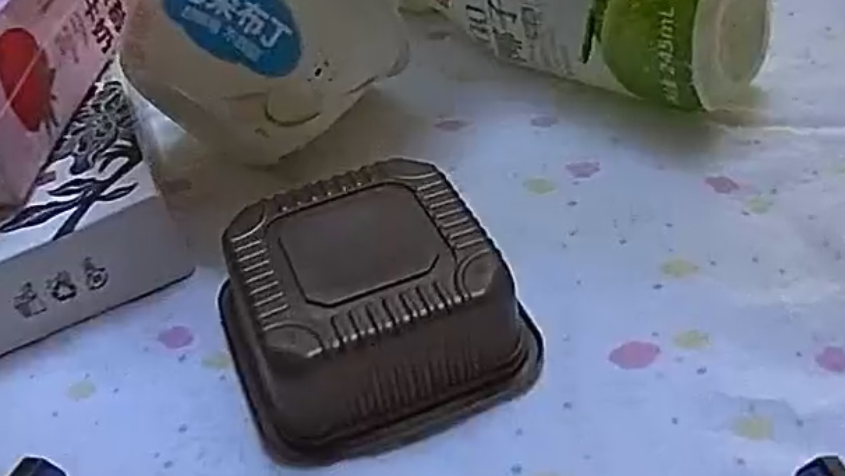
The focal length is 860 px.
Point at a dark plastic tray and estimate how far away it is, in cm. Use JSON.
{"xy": [368, 300], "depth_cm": 18.4}
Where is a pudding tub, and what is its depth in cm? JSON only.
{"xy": [261, 32], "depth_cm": 22.4}
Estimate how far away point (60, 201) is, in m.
0.221
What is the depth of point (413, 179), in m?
0.212
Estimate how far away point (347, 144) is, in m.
0.274
